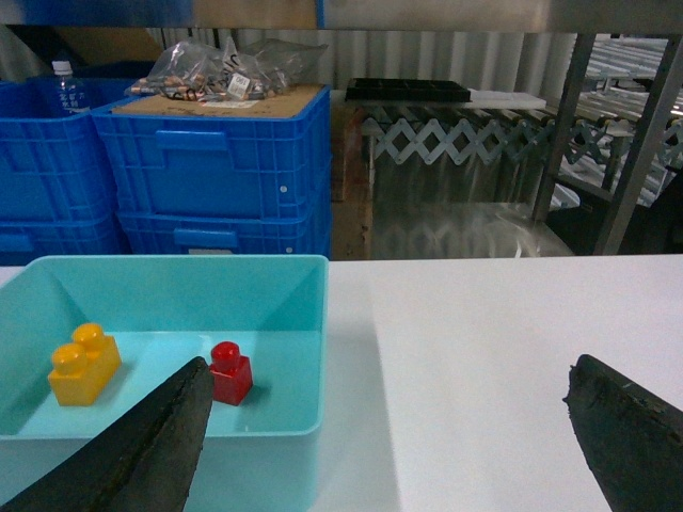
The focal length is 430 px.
- Which one is farther, camera-wise: the red block @ (231,371) or point (569,102)?
= point (569,102)
- Say the depth of point (542,107). Report lengths in inches. Digits only.
= 64.2
- Depth estimate for point (424,357), please. Report lengths in inches. Digits only.
= 19.0
- Please report the distance between the lens and point (183,83). Report lengths in inches. Digits only.
= 31.1
